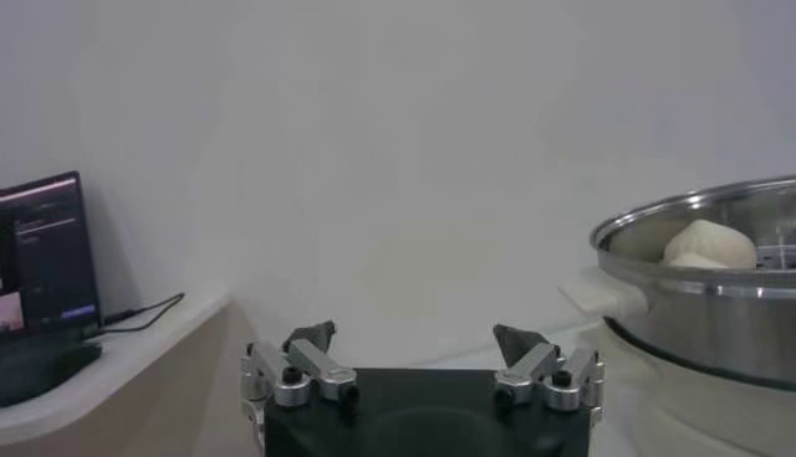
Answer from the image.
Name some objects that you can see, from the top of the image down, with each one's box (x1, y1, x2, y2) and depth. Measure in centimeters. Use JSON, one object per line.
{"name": "black laptop", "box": [0, 171, 102, 406], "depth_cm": 63.2}
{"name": "metal steamer pot", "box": [591, 176, 796, 390], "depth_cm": 24.8}
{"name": "white steamed bun", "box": [664, 220, 757, 268], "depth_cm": 39.9}

